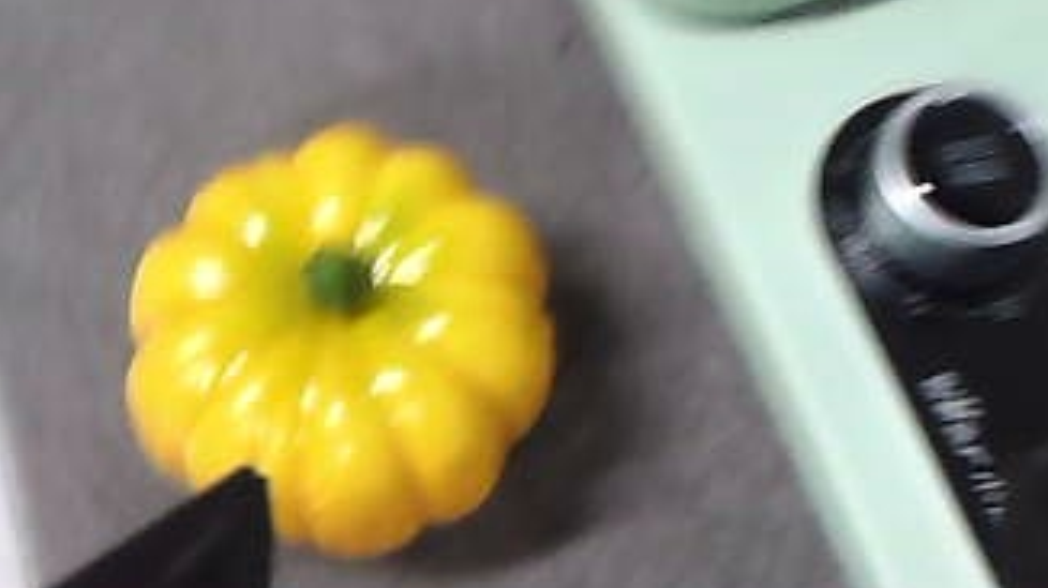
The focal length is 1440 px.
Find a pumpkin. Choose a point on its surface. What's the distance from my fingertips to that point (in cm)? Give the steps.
Where the fingertips would meet: pixel (645, 513), depth ≈ 12.3 cm
Pumpkin: pixel (342, 332), depth ≈ 26.3 cm
Forward = object depth − fingertip depth = 26.3 − 12.3 = 14.0 cm
Right of the fingertips ≈ -5.4 cm
Down from the fingertips ≈ 0.1 cm
Straight-line distance = √(forward² + right² + down²) = √(14.0² + (-5.4)² + 0.1²) = 15.0 cm
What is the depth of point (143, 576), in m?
0.100
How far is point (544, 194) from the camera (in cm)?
33.4
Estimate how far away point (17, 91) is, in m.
0.343
